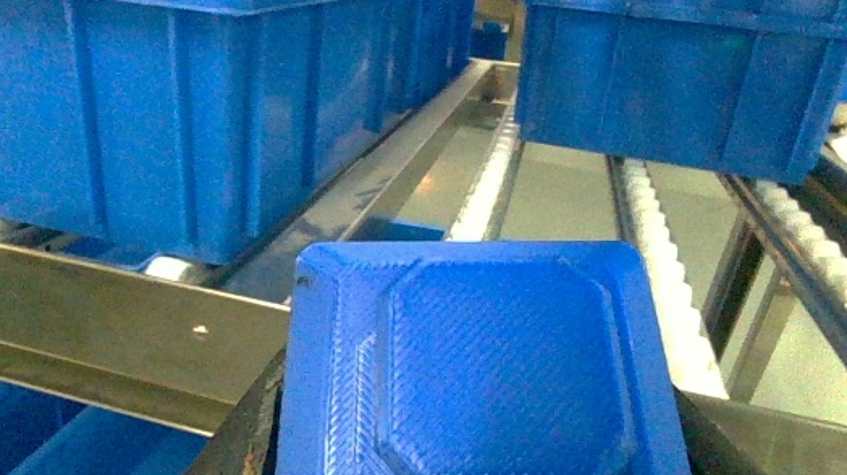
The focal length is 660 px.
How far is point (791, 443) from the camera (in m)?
0.30
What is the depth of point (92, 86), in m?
0.39
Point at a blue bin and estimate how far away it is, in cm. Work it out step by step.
Position in the image: (480, 441)
Edge pixels: (282, 420), (678, 420)
Span in pixels = 678 - 282 = 396 px
Actual span ≈ 4.2 cm
Depth = focal length * actual span / span in pixels = 660 * 4.2 / 396 = 7.0 cm
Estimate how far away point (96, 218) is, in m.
0.42
